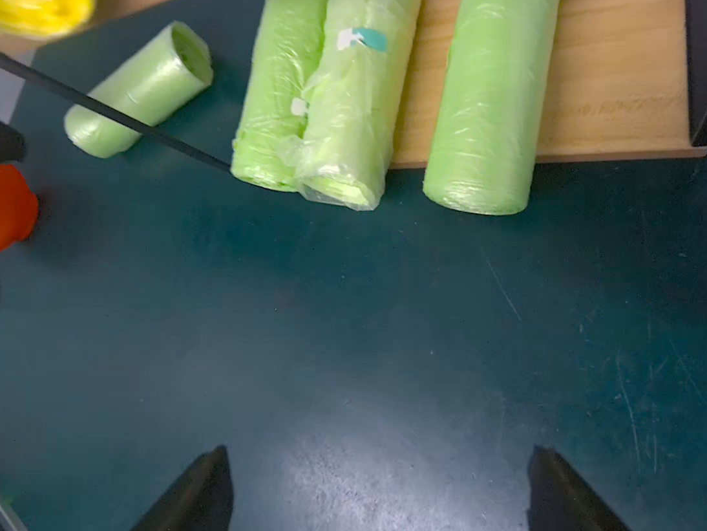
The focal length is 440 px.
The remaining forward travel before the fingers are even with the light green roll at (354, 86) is 18.1 cm.
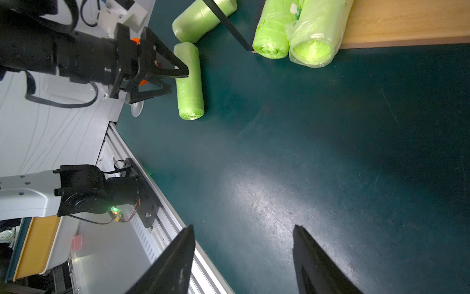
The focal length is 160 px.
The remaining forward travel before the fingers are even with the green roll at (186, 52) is 30.1 cm.
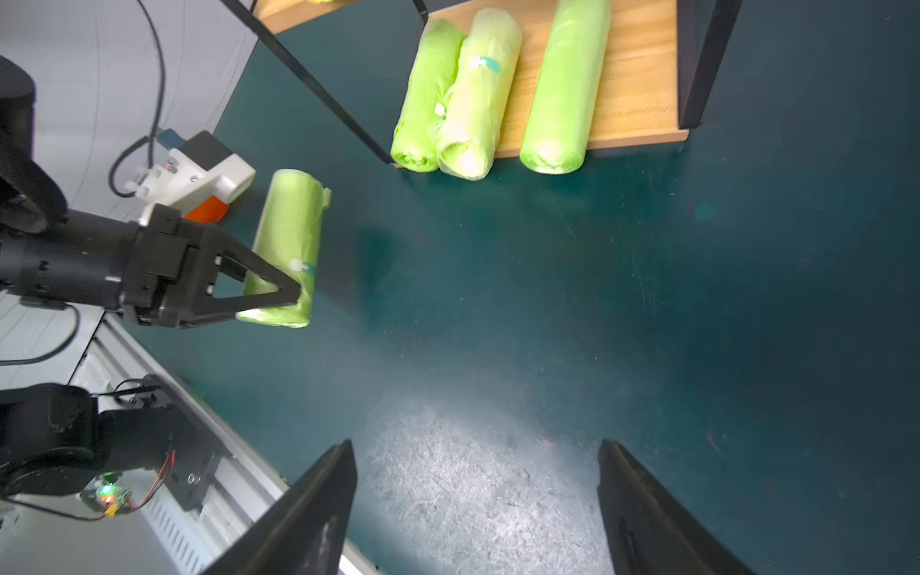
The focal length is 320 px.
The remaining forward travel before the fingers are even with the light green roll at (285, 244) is 22.0 cm.
